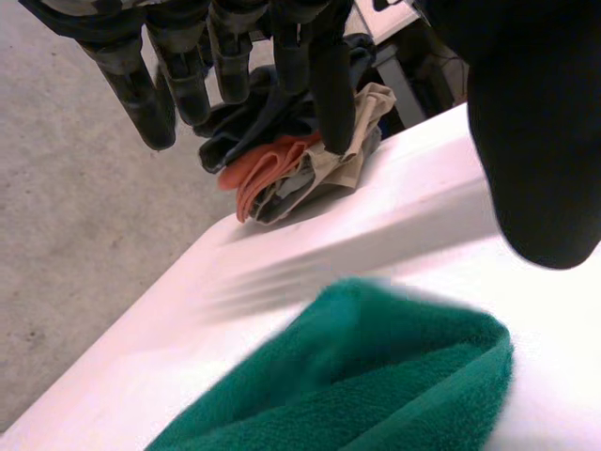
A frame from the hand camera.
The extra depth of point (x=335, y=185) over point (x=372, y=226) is 0.19 metres.
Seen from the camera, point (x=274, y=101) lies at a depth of 0.46 metres.
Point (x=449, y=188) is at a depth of 0.36 metres.
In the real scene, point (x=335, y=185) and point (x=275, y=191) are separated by 0.10 metres, point to point.
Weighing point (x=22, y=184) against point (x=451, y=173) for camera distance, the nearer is point (x=451, y=173).
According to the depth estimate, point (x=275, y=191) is 0.55 metres from the camera.
